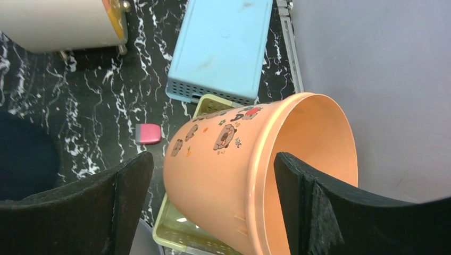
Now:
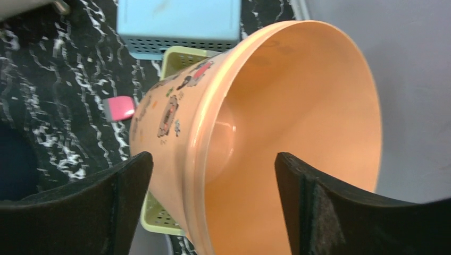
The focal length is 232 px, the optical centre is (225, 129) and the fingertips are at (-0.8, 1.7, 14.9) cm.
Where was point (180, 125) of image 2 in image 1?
[241, 141]
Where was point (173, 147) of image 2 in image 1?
[234, 155]
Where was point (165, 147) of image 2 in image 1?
[223, 156]
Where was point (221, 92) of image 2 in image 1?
[277, 126]
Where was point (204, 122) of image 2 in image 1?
[266, 141]
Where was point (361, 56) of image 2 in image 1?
[348, 125]
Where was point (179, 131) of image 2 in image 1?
[241, 144]
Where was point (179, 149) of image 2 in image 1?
[241, 157]
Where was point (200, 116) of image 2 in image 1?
[262, 137]
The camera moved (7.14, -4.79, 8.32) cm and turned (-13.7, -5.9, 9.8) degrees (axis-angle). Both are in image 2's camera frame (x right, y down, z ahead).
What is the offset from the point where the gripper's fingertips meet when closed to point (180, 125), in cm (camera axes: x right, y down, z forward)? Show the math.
In image 1: (241, 141)
Lens distortion: small
With the camera's turn undone = (241, 141) rotated by (13.7, 5.9, -9.8) degrees = (263, 80)
Disparity in x = 263 - 180 = 83 px
Pixels from centre = 263 - 225 = 38 px
Depth = (focal length · move right - pixels from centre · move ahead) / disparity = (232 · 7.14 - 38 · 8.32) / 83 = (1656.48 - 316.16) / 83 = 1340.32 / 83 = 16.1 cm
Right of the camera = (x - centre x) · depth / focal length = (180 - 225) · 16.1 / 232 = -3.1 cm
Down from the camera = (y - centre y) · depth / focal length = (125 - 129) · 16.1 / 232 = -0.3 cm
Offset = (right, down, depth) - fingertips = (-3.1, -0.3, 16.1) - (-0.8, 1.7, 14.9) = (-2.3, -2.0, 1.2) cm
Would the fingertips close on that exact spot? no
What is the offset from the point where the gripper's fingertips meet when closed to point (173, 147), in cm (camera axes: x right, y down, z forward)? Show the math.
In image 1: (234, 155)
Lens distortion: small
With the camera's turn undone = (234, 155) rotated by (13.7, 5.9, -9.8) degrees = (258, 95)
Disparity in x = 258 - 173 = 85 px
Pixels from centre = 258 - 225 = 33 px
Depth = (focal length · move right - pixels from centre · move ahead) / disparity = (232 · 7.14 - 33 · 8.32) / 85 = (1656.48 - 274.56) / 85 = 1381.92 / 85 = 16.3 cm
Right of the camera = (x - centre x) · depth / focal length = (173 - 225) · 16.3 / 232 = -3.7 cm
Down from the camera = (y - centre y) · depth / focal length = (147 - 129) · 16.3 / 232 = 1.3 cm
Offset = (right, down, depth) - fingertips = (-3.7, 1.3, 16.3) - (-0.8, 1.7, 14.9) = (-2.9, -0.4, 1.4) cm
Would the fingertips close on that exact spot? maybe
